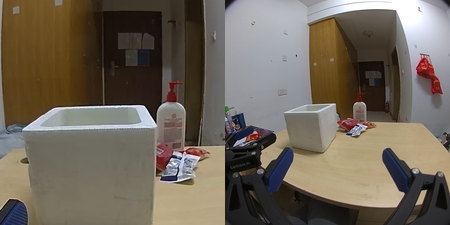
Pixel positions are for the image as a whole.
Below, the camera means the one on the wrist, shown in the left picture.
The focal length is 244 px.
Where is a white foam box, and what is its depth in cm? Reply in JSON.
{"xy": [91, 171], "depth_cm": 31.0}
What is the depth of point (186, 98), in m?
3.279
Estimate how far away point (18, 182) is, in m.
0.505
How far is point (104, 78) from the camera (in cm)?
429.9
